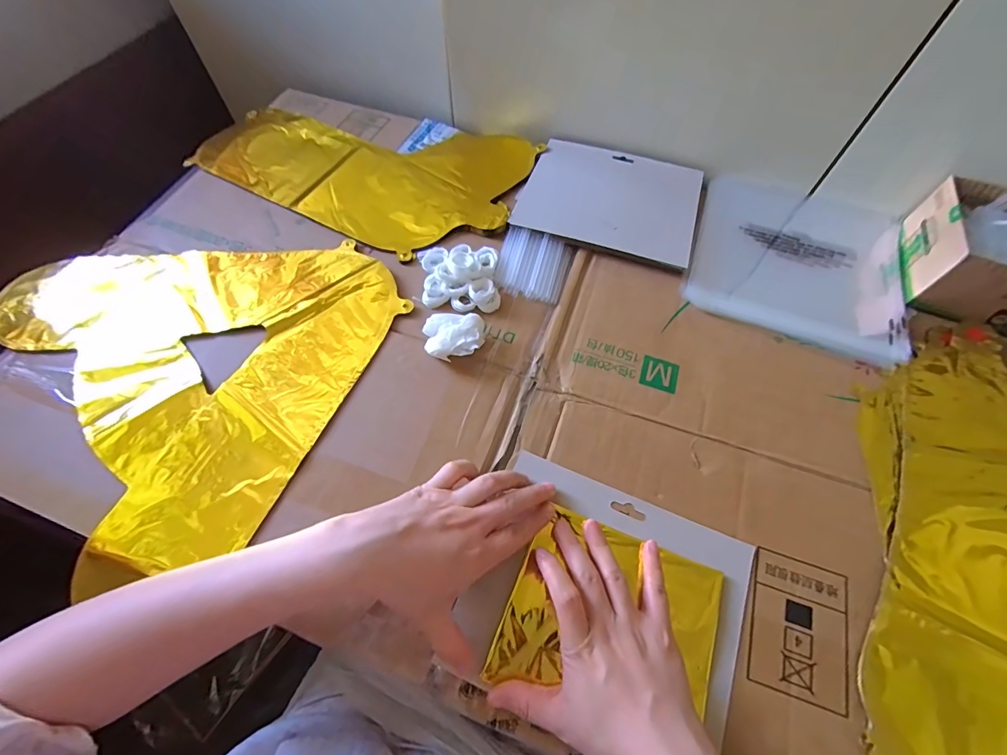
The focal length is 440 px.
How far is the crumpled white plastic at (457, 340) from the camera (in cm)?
39.8
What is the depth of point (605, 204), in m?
0.49
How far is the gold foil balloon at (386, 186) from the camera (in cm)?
53.2
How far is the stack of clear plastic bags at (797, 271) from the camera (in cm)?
48.8
